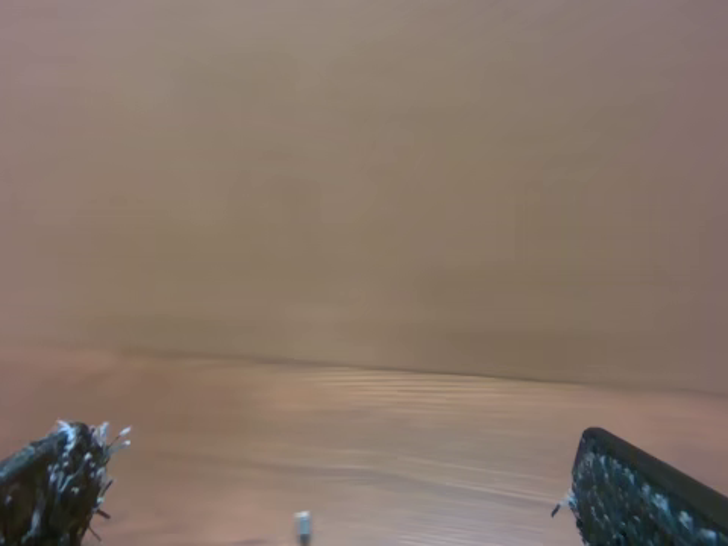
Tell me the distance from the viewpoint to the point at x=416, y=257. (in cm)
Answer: It's 58.5 cm away.
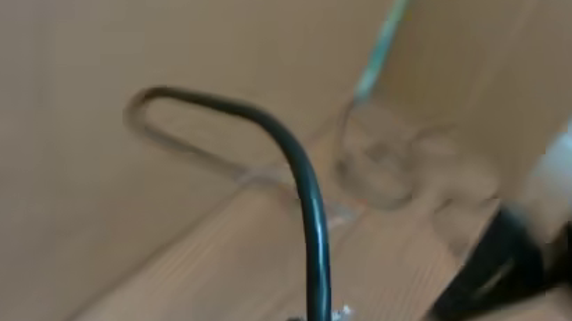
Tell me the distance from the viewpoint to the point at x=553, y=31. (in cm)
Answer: It's 75.9 cm away.
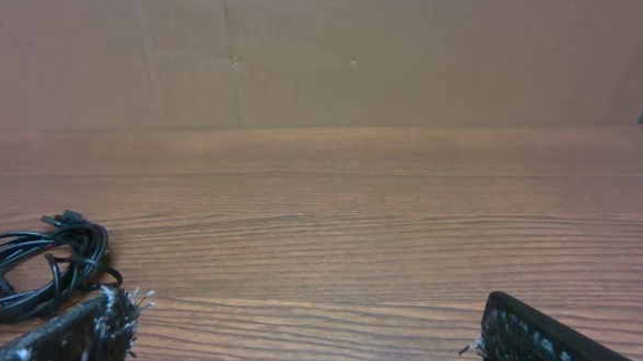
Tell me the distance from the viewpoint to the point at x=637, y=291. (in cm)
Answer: It's 30.0 cm away.
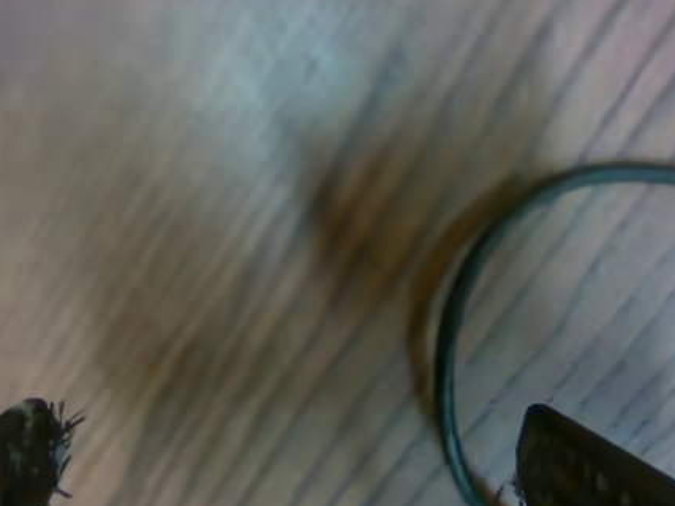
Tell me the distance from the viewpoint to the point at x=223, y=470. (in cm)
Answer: It's 14.4 cm away.
